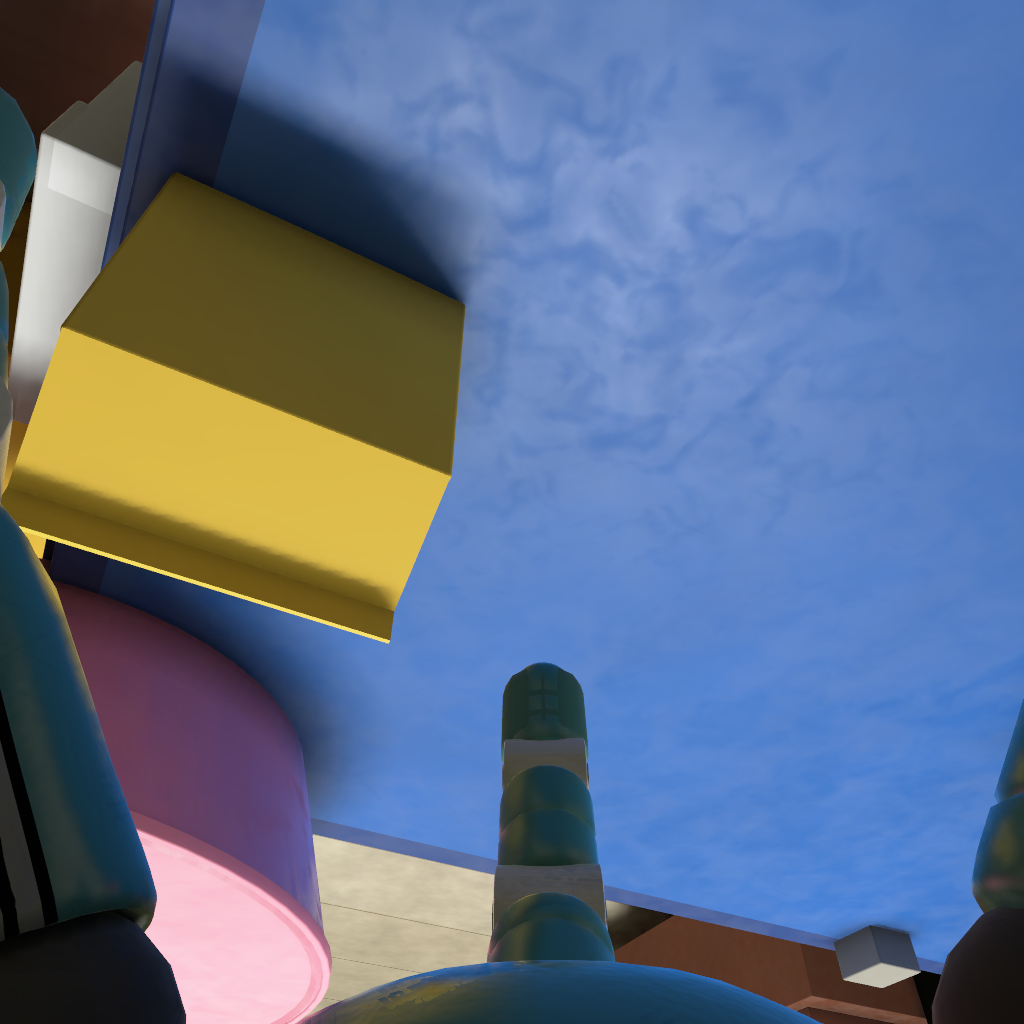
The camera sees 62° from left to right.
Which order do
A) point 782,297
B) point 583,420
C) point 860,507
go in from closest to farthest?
point 782,297, point 583,420, point 860,507

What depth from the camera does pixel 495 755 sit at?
27.25 inches

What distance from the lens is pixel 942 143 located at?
1.162ft

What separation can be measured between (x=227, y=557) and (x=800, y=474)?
0.323m

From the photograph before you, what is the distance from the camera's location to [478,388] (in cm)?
44.1

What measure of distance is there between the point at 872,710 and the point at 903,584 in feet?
0.482

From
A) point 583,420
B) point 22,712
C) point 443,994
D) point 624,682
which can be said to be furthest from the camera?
point 624,682

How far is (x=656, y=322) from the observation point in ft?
1.357

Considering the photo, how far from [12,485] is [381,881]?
261.6 centimetres

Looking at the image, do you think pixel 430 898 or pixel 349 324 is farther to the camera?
pixel 430 898

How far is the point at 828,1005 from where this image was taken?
1939mm

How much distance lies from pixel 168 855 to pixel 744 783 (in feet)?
1.539

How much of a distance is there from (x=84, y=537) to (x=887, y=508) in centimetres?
42.6

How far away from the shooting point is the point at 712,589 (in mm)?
550

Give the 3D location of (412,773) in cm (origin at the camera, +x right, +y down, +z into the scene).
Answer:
(-8.4, 22.1, 71.2)

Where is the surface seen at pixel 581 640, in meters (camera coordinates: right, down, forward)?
(0.048, 0.089, 0.587)

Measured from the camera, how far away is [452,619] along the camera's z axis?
0.571 m

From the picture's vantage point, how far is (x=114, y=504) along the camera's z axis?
0.289 m

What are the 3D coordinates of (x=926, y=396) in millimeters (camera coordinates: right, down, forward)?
(218, -61, 444)

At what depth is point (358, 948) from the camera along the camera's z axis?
9.857ft

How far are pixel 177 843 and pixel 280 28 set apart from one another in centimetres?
39.7

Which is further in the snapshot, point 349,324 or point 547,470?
point 547,470

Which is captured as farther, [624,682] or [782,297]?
[624,682]
